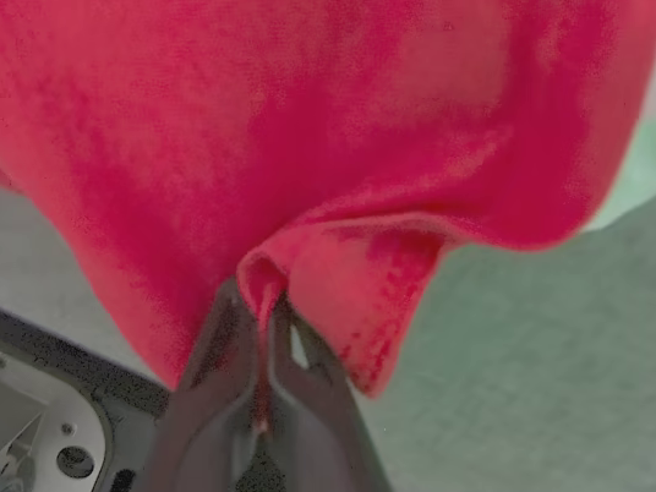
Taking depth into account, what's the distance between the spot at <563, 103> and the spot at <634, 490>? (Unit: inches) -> 4 inches.
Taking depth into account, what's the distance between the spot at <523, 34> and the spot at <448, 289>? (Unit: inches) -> 2 inches.
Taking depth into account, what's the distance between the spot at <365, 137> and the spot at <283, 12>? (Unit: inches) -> 1 inch.
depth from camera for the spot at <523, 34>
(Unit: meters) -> 0.08 meters.
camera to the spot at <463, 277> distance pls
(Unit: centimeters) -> 12 centimeters.
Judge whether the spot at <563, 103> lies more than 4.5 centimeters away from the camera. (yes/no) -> Yes.
